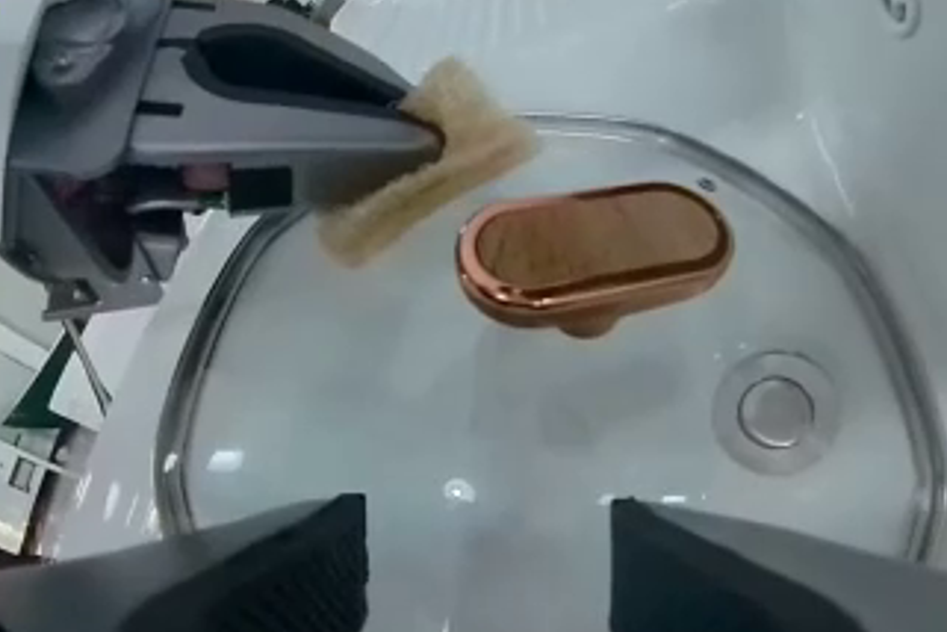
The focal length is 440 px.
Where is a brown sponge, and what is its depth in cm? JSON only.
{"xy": [467, 149], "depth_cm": 15.8}
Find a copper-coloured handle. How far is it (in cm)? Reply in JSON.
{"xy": [594, 252], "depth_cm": 11.1}
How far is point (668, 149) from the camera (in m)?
0.248
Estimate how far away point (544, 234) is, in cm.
11.5
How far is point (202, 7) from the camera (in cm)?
13.4
